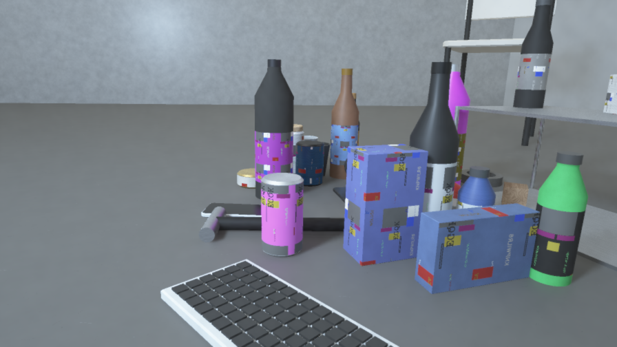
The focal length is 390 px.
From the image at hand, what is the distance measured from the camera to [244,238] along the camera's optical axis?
0.677 m

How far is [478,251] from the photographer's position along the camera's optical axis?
1.708ft

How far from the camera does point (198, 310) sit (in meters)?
0.437

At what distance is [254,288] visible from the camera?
0.487 m

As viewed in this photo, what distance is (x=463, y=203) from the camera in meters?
0.631

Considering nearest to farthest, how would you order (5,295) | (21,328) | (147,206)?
(21,328) → (5,295) → (147,206)

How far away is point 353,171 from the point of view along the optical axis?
59.2 cm

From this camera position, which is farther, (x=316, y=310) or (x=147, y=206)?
(x=147, y=206)

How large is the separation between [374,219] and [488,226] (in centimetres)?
15.2

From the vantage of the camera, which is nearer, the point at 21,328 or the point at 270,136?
the point at 21,328

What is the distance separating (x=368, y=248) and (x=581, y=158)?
1.011 feet

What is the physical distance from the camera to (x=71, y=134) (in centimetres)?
178.1

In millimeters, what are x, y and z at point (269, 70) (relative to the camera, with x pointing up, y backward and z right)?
(224, -848, -85)

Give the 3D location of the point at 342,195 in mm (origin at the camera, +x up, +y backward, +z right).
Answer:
(-51, -915, 80)

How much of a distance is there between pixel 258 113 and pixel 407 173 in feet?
1.310

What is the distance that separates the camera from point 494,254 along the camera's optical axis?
53.1 centimetres

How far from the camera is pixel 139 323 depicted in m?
0.439

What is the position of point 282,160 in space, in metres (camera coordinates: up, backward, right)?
(0.028, -0.870, -0.058)

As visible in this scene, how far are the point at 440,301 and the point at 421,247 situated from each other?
0.072m

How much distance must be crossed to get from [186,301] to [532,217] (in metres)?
0.466

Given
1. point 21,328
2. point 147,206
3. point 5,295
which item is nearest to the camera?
point 21,328

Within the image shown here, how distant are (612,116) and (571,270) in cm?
31.9
